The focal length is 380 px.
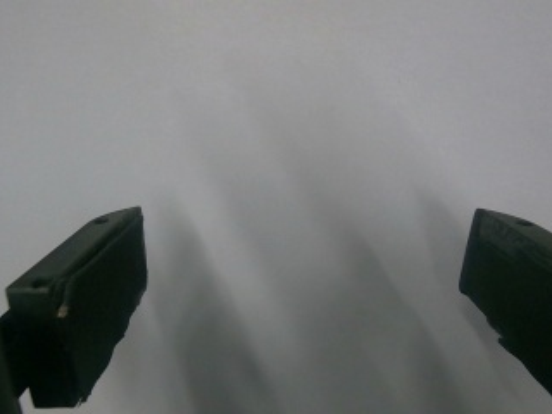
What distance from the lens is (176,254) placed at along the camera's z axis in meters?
0.124

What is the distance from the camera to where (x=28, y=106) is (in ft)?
0.473

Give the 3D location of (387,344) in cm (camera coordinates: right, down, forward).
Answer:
(3.4, 4.2, 11.5)

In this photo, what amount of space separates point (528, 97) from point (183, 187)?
13.9 centimetres

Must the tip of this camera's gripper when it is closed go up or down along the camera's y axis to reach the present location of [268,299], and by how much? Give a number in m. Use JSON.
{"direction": "down", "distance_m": 0.023}

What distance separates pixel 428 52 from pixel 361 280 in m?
0.103

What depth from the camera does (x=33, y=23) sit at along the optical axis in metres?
0.160

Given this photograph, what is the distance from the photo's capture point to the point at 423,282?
0.122m

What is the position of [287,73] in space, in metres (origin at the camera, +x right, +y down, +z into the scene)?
(0.005, -0.054, 0.153)

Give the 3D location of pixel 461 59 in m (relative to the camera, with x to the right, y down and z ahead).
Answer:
(0.077, -0.061, 0.157)

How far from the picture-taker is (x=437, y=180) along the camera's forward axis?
0.136 m

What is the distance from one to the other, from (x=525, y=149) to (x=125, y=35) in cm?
16.7

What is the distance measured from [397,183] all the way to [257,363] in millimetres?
77

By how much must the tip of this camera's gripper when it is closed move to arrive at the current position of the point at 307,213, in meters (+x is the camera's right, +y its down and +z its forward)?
(0.005, -0.004, 0.018)

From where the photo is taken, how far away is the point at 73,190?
13.1 cm

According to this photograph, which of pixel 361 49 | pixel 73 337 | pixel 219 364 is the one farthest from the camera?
pixel 361 49

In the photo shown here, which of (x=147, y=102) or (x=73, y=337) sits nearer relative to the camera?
(x=73, y=337)

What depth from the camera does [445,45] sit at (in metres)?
0.160

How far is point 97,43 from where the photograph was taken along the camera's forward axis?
156mm

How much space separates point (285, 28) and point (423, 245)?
10.7cm

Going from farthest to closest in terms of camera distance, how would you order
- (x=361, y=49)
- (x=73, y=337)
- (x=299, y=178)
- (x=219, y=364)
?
1. (x=361, y=49)
2. (x=299, y=178)
3. (x=219, y=364)
4. (x=73, y=337)

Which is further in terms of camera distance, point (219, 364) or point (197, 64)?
point (197, 64)

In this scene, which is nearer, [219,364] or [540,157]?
[219,364]

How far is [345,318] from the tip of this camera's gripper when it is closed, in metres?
0.033

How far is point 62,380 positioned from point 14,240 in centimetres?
8.4

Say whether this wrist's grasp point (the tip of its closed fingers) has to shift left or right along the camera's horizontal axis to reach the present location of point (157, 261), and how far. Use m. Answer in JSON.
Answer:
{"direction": "left", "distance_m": 0.044}

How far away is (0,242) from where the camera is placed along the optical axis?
0.405 feet
